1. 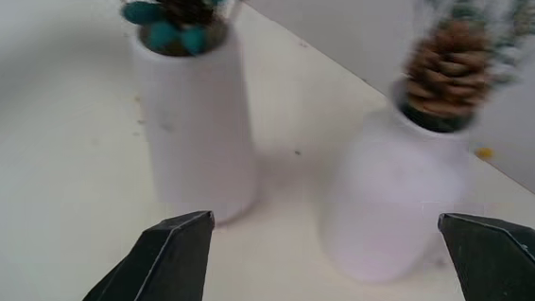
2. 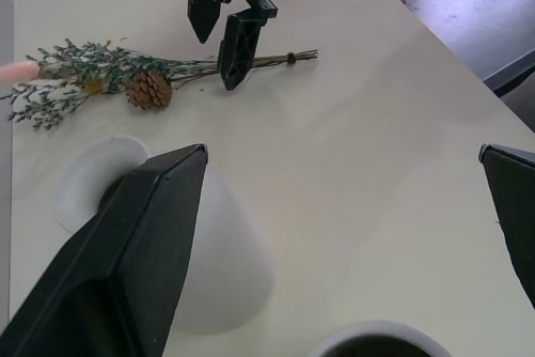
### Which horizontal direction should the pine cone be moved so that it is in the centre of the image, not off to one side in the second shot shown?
Right

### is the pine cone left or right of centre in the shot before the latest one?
Right

